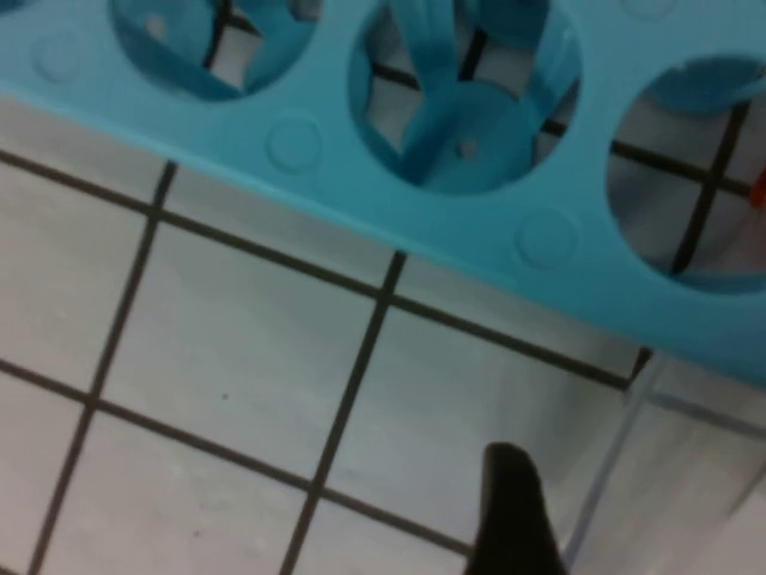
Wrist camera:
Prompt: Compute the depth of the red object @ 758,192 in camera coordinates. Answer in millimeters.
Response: The red object @ 758,192 lies at roughly 139 mm from the camera.

